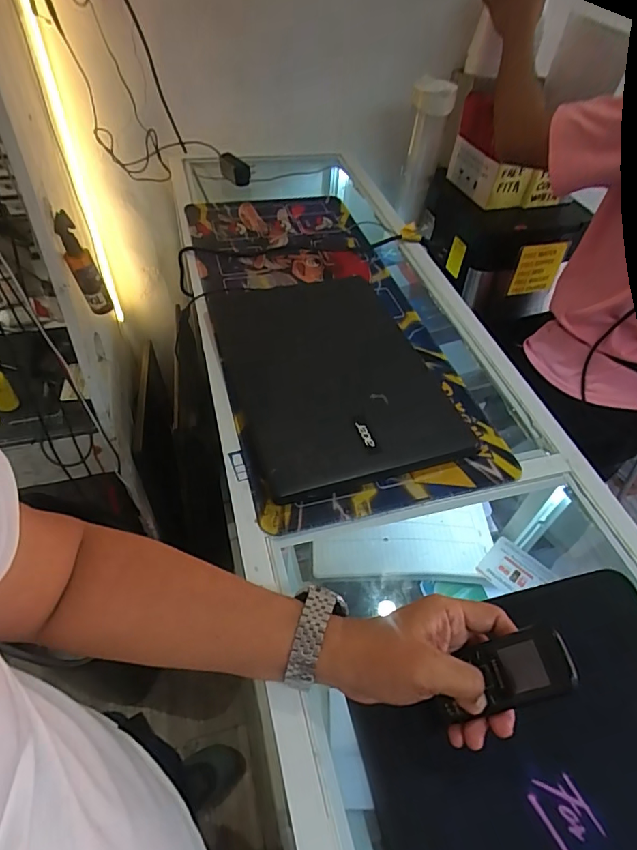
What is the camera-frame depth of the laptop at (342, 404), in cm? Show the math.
Edge pixels: (244, 457), (450, 401)
Physical size across the view ≈ 27.2 cm
Apparent size = √((450 − 244)² + (457 − 401)²) = 213 px
Focal length ≈ 480 px
Distance = focal length × physical size ÷ apparent size = 480 × 27.2 ÷ 213 = 61.3 cm
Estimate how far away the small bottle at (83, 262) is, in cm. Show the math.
Edge pixels: (54, 213), (107, 314)
Physical size across the view ≈ 18.3 cm
Apparent size = √((107 − 54)² + (314 − 213)²) = 114 px
Distance = focal length × physical size ÷ apparent size = 480 × 18.3 ÷ 114 = 77.1 cm
